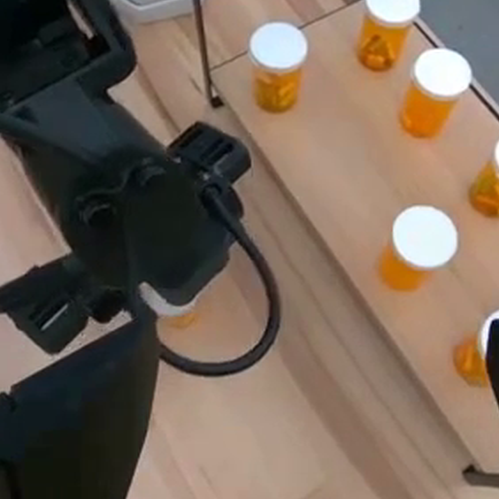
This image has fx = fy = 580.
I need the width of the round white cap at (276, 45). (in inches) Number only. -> 1.7
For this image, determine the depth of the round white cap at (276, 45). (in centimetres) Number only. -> 45.2
